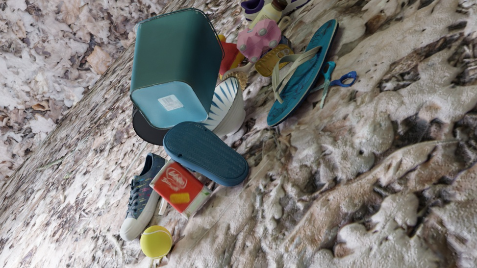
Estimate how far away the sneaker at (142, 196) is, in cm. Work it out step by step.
Edges: (151, 152), (131, 240)
True size across the view ≈ 22.6 cm
Apparent size = √((151 - 131)² + (240 - 152)²) = 90 px
Focal length ≈ 450 px
Distance = focal length × true size / apparent size = 450 × 22.6 / 90 = 113.0 cm
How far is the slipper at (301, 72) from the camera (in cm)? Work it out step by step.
Edges: (337, 21), (266, 121)
True size across the view ≈ 26.0 cm
Apparent size = √((337 - 266)² + (121 - 21)²) = 123 px
Distance = focal length × true size / apparent size = 450 × 26.0 / 123 = 95.1 cm
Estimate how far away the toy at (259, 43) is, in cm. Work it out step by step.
Edges: (241, 52), (277, 24)
True size across the view ≈ 11.2 cm
Apparent size = √((277 - 241)² + (52 - 24)²) = 46 px
Distance = focal length × true size / apparent size = 450 × 11.2 / 46 = 109.6 cm
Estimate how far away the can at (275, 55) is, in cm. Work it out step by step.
Edges: (259, 73), (290, 41)
True size across the view ≈ 10.9 cm
Apparent size = √((290 - 259)² + (73 - 41)²) = 45 px
Distance = focal length × true size / apparent size = 450 × 10.9 / 45 = 109.0 cm
